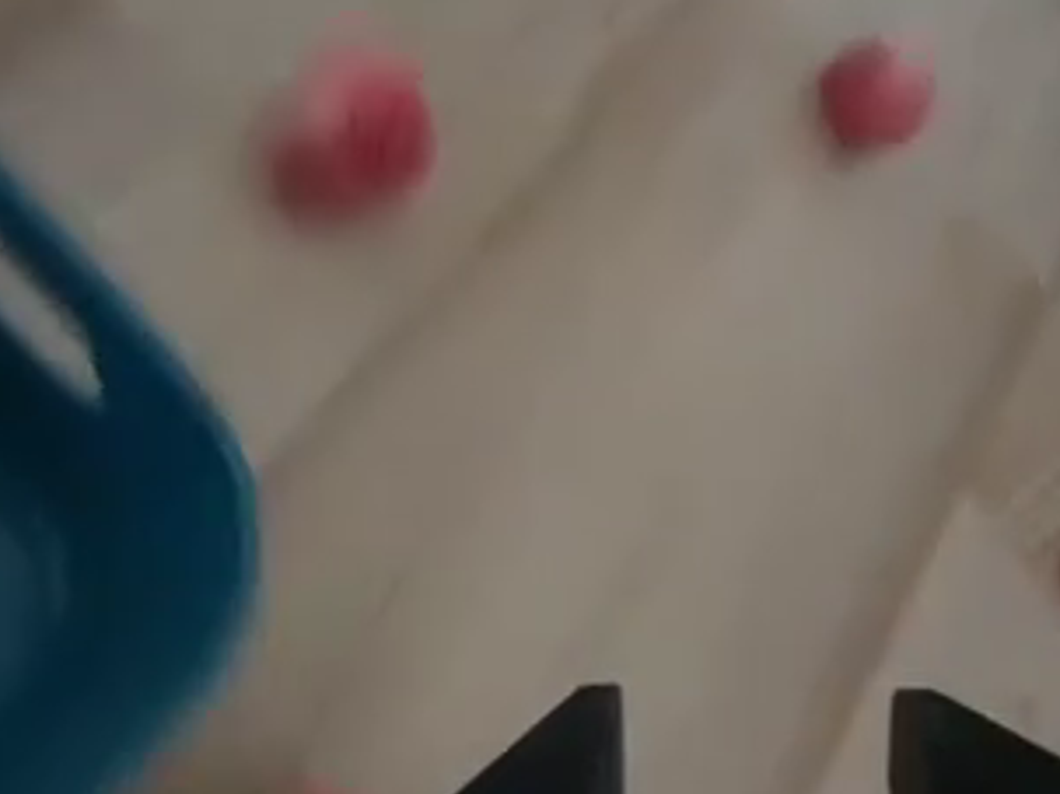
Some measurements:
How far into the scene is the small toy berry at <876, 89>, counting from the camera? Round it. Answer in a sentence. I'd say 0.28 metres.
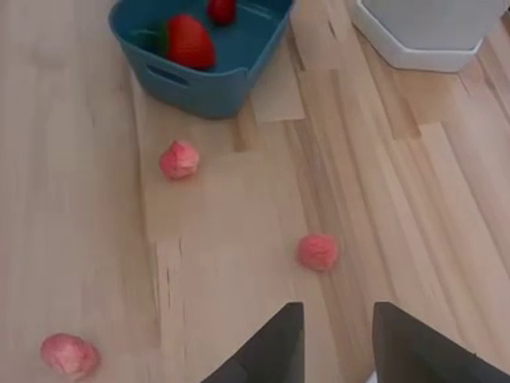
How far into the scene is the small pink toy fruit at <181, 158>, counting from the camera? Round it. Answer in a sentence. I'd say 0.30 metres.
